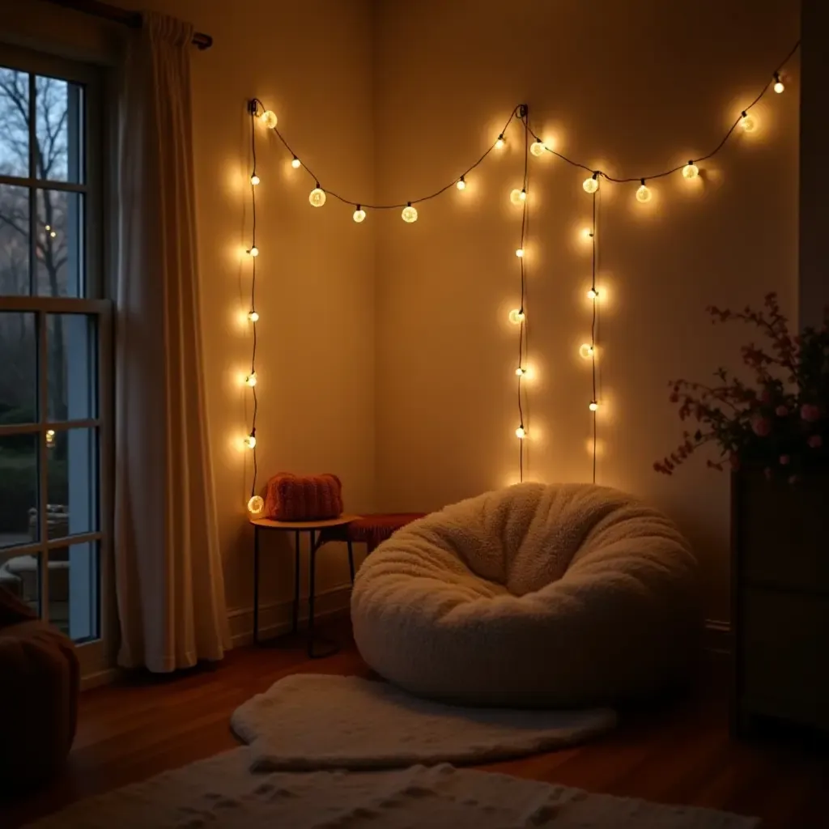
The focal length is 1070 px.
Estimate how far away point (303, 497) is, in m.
4.125
